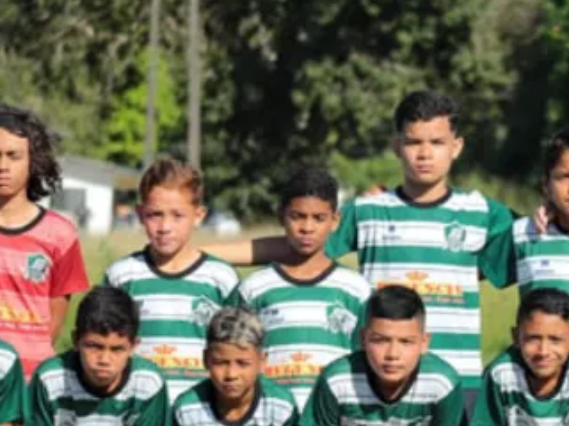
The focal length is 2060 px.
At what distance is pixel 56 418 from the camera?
6.44 metres

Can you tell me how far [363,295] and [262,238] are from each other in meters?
0.46

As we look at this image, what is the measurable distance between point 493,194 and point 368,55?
6.43m

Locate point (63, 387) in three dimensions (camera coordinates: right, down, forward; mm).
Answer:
(-683, 543, 6430)

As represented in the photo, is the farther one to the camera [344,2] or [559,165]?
[344,2]

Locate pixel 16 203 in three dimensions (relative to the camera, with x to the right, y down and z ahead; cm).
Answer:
(-87, -3, 681)

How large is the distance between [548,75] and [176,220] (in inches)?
1558

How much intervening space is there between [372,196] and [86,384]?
4.12ft

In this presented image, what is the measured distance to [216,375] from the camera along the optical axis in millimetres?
6392

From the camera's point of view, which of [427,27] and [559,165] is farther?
[427,27]

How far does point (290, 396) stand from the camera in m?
6.61

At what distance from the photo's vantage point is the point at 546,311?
6.28m

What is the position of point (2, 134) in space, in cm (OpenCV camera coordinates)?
(-90, -25, 670)

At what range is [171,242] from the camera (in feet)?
22.2

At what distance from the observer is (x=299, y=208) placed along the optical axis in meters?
6.73

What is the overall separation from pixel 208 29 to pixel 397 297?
40.8 m

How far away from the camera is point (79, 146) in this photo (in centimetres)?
5382

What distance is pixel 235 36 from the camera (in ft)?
153

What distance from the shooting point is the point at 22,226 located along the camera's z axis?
6756mm

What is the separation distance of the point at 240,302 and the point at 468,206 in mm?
851
